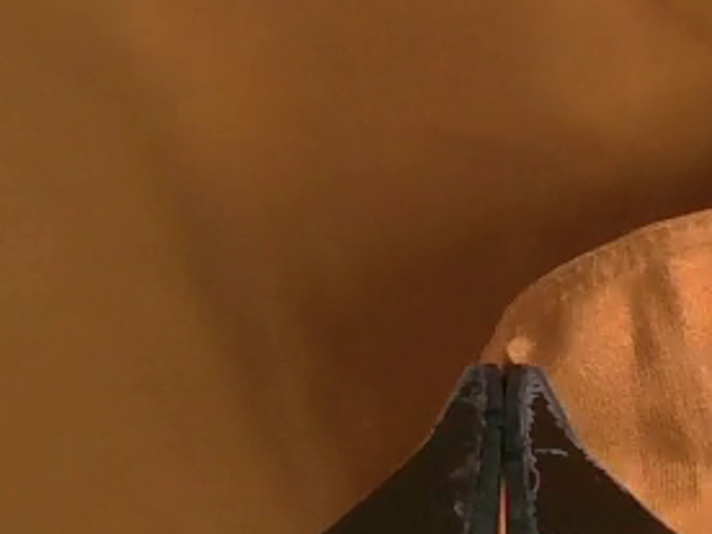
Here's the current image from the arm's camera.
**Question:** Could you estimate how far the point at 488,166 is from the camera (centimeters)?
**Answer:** The z-distance from the camera to the point at 488,166 is 21.1 centimetres.

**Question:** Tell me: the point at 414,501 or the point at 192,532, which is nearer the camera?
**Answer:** From the camera's viewpoint, the closer of the point at 414,501 and the point at 192,532 is the point at 414,501.

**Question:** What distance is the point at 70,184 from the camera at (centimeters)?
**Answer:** Along the camera's viewing axis, the point at 70,184 is 21.8 centimetres out.

